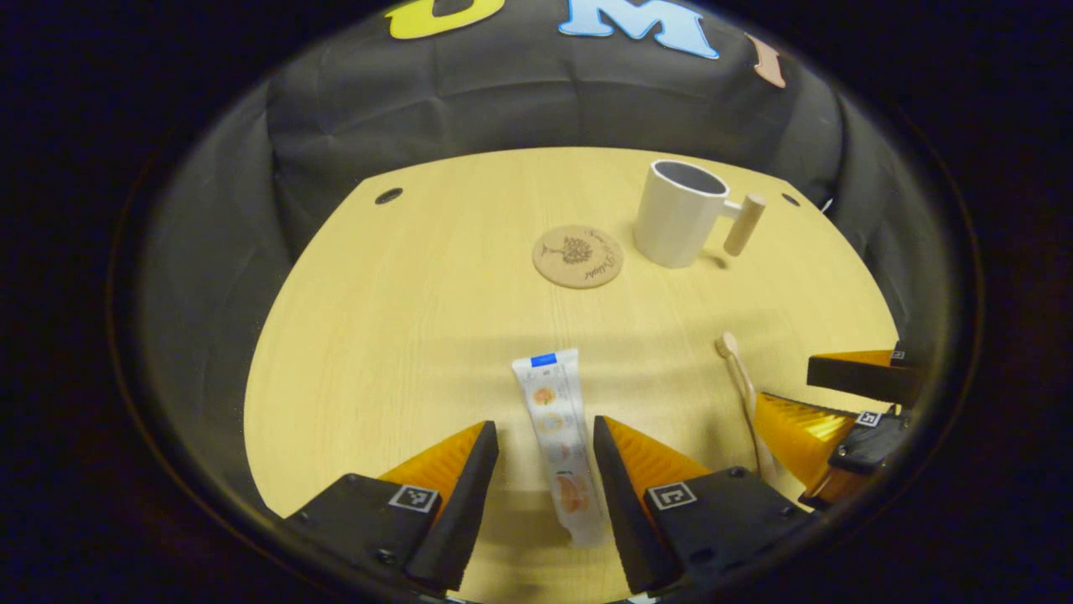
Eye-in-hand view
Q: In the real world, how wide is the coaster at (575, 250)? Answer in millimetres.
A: about 97 millimetres
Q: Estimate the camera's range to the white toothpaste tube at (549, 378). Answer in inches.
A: about 7 inches
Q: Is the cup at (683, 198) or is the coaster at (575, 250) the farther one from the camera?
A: the coaster
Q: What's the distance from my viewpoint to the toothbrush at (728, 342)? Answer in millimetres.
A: about 188 millimetres
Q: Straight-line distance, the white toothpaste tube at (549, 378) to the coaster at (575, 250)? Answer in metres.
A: about 0.16 metres
